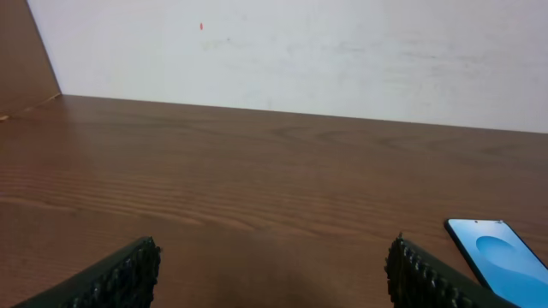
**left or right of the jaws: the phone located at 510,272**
With respect to the fingers, the phone located at 510,272 is located on the right.

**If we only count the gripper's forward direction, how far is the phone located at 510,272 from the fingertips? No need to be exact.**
The phone located at 510,272 lies ahead of the gripper tips, along the gripper axis, by 13 cm.

